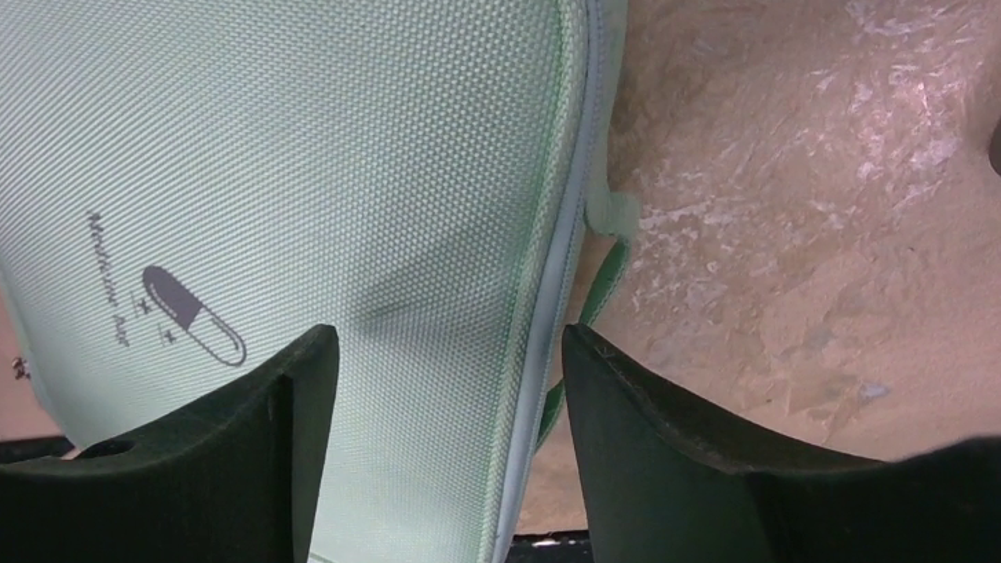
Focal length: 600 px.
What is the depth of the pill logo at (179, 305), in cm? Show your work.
True size ~ 4.0 cm
Endpoints: (143, 272), (243, 362)
Size in pixels = sqrt((243 - 143)**2 + (362 - 272)**2) = 135 px
Distance = focal length * true size / size in pixels = 600 * 4.0 / 135 = 17.8 cm
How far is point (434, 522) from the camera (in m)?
0.187
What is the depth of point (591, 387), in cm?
11.7
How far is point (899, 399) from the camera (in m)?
0.219
